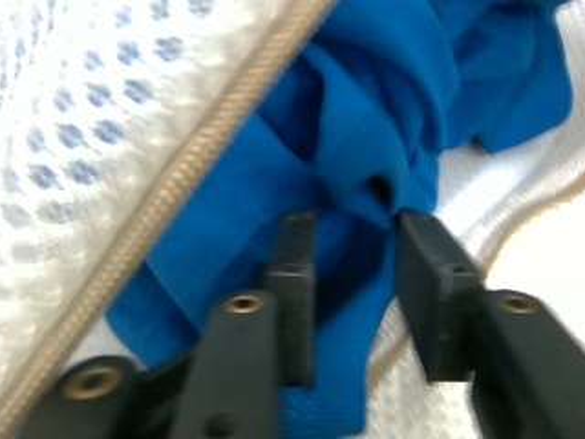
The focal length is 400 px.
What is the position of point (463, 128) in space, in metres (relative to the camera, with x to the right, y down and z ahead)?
(0.054, -0.029, 0.123)

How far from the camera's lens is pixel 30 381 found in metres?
0.06

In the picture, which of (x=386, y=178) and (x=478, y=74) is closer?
(x=386, y=178)

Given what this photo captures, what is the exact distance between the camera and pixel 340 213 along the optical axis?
0.307ft

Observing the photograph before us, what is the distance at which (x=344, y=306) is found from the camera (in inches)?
3.41

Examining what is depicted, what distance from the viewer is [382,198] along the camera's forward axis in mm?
90

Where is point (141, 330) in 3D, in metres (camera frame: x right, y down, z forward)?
(-0.033, 0.025, 0.090)

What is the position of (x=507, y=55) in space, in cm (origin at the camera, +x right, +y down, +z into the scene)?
(6.3, -4.8, 11.3)

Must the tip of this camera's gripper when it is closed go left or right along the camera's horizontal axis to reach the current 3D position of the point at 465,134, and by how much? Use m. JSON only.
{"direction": "right", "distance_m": 0.039}

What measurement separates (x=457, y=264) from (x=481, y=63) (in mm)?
75

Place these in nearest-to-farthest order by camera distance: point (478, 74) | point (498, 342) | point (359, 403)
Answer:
point (498, 342), point (359, 403), point (478, 74)

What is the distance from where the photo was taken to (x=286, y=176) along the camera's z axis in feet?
0.31

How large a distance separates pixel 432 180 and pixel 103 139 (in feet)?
0.26

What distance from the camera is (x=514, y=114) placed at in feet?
0.41

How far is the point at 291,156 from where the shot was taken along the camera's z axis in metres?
0.09

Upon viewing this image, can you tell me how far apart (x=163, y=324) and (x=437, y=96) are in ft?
0.26

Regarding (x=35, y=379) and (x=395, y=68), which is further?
(x=395, y=68)

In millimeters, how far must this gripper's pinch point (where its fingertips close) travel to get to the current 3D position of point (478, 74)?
64

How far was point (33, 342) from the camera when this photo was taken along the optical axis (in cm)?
6.4

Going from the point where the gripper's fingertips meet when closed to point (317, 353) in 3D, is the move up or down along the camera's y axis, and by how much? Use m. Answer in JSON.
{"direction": "down", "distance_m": 0.020}

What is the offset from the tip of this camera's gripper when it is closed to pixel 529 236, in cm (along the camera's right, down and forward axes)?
(5.6, -0.2, 0.3)

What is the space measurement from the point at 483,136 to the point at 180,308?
4.15 inches

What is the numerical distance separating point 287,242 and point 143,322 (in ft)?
0.13

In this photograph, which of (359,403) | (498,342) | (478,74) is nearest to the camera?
(498,342)

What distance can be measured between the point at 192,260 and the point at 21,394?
0.04 m

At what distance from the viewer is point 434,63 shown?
0.282 feet

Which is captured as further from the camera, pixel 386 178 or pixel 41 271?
pixel 386 178
